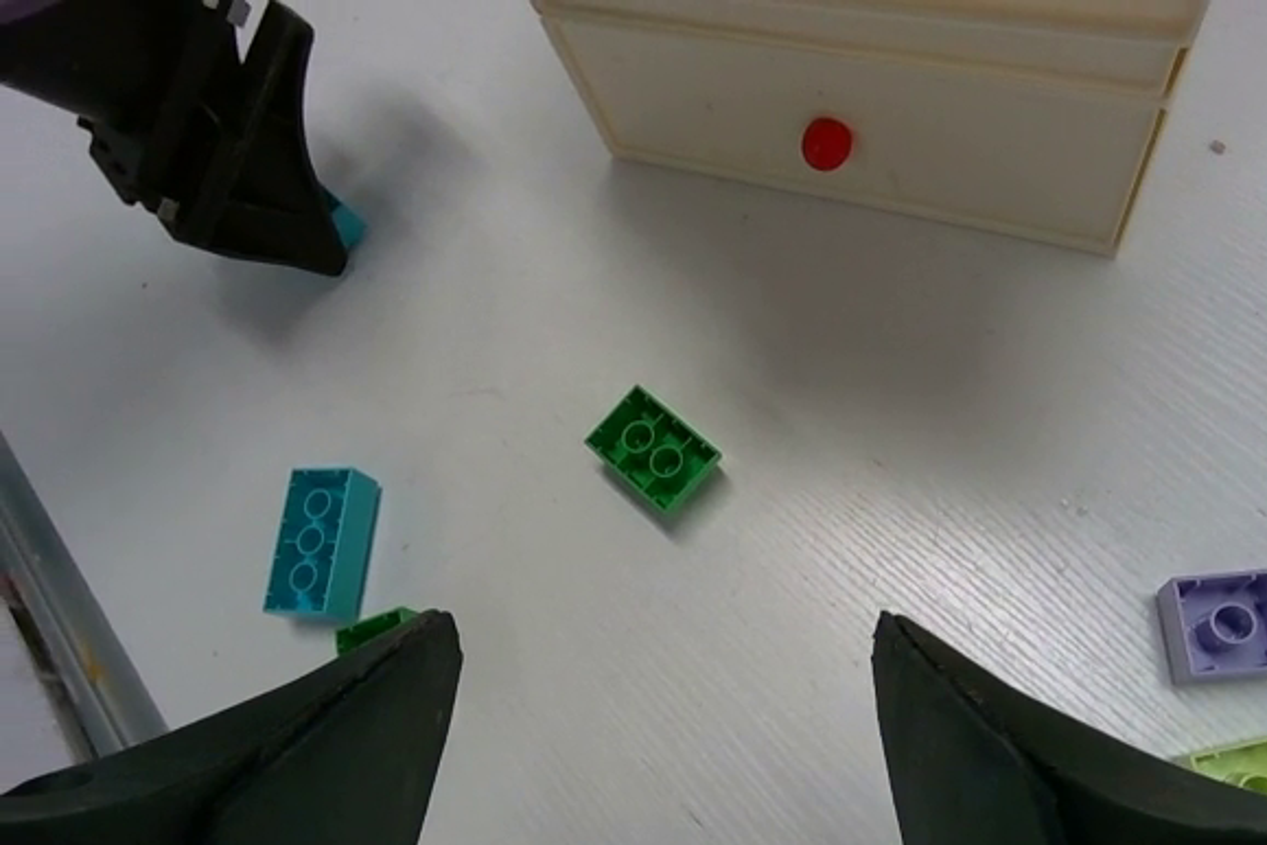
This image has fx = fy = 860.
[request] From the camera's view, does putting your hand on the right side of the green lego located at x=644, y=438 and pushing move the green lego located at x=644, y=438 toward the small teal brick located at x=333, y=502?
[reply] Yes
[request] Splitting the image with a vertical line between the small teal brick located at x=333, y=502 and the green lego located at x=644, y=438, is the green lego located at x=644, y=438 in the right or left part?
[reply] Right
